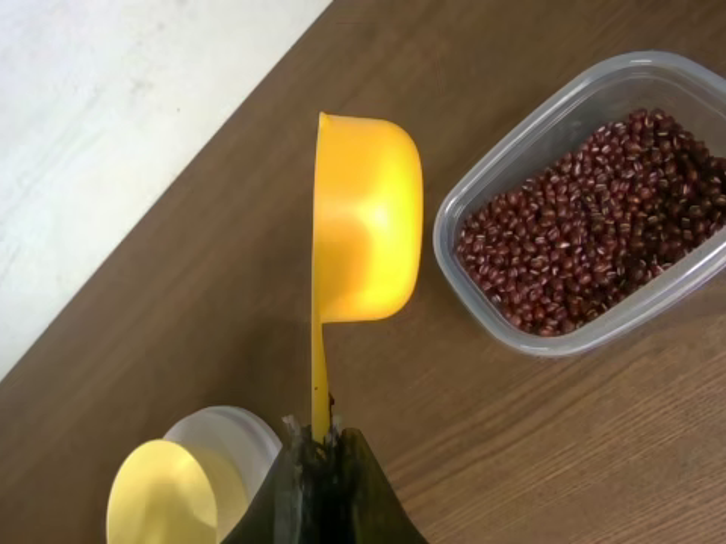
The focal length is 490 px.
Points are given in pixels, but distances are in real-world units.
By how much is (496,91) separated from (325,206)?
1.035 ft

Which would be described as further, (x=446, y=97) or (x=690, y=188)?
(x=446, y=97)

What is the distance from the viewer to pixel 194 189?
53.1 centimetres

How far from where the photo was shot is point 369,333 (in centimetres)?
38.8

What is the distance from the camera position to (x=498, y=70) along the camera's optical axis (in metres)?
0.382

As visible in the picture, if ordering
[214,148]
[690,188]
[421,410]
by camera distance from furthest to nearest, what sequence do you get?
[214,148]
[421,410]
[690,188]

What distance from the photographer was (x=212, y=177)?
52.1 cm

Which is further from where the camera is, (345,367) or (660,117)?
(345,367)

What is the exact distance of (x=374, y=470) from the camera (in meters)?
0.074

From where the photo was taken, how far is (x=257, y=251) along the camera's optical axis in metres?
0.466

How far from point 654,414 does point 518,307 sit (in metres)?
0.104

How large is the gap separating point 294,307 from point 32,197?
29.9 cm

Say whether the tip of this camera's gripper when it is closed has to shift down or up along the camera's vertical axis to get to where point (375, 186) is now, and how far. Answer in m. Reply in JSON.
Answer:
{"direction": "up", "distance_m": 0.054}

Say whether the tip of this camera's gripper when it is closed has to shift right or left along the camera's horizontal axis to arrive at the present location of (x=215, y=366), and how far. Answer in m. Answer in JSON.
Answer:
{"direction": "left", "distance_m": 0.136}

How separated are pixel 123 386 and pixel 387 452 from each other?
0.325m

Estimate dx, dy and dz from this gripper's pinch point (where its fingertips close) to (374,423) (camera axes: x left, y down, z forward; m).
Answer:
(-0.014, 0.080, 0.276)

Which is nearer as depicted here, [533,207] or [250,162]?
[533,207]

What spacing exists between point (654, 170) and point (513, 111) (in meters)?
0.116

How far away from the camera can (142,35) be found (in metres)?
0.417

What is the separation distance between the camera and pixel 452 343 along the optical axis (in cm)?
35.4

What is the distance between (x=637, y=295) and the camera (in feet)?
0.791

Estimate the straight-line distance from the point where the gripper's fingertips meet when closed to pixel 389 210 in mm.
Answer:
53

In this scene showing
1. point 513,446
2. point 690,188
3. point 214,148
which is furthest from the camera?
point 214,148

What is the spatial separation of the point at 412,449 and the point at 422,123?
255 mm

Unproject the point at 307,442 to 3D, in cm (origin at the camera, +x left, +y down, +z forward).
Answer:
(1.0, 2.9, 8.3)

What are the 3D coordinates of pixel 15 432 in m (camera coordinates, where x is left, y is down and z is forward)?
(0.455, 0.212, 0.613)

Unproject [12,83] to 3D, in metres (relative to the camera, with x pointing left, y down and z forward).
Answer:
(0.294, -0.158, 0.392)
